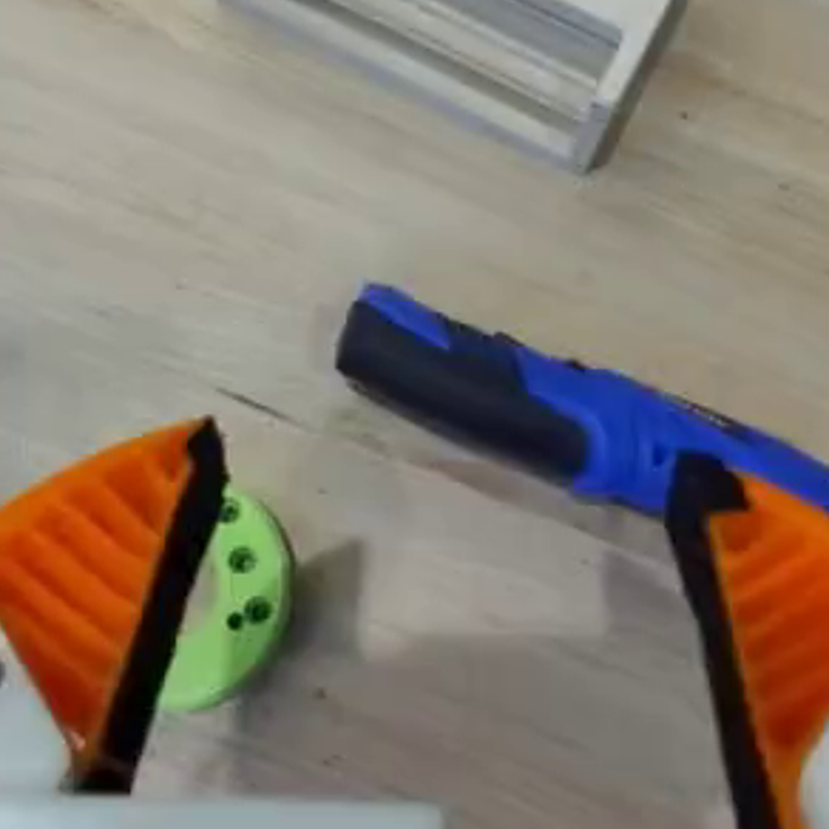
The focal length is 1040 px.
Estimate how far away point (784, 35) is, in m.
0.475
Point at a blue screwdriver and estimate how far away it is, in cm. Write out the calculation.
Pixel: (600, 421)
Edges: (574, 493), (623, 375)
Size in the image = sqrt((623 - 574)^2 + (493 - 375)^2) = 128 px
True size ≈ 4.7 cm
Depth = focal length * true size / size in the image = 1040 * 4.7 / 128 = 38.2 cm
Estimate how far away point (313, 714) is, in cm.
38.1
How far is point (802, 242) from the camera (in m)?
0.447
